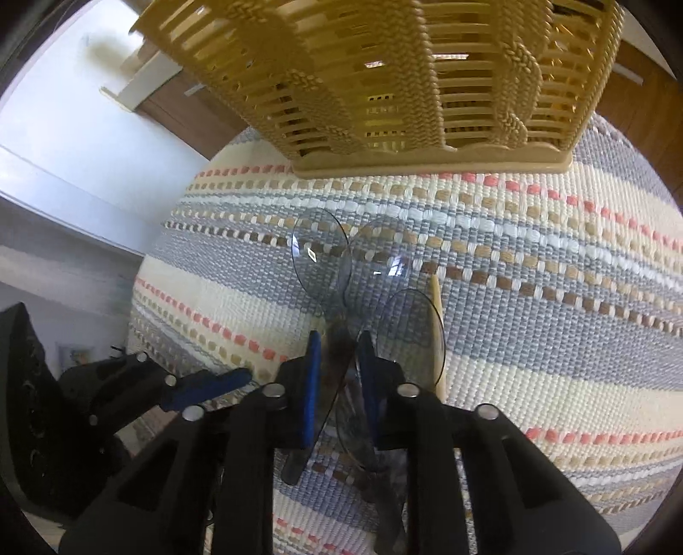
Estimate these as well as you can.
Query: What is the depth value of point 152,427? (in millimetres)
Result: approx. 190 mm
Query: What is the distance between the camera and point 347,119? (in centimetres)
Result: approx. 10.7 cm
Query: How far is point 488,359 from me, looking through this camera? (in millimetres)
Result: approx. 106 mm
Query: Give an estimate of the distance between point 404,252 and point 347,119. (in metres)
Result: approx. 0.072 m
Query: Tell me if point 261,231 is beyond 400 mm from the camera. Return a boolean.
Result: false
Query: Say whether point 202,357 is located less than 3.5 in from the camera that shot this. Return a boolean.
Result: false
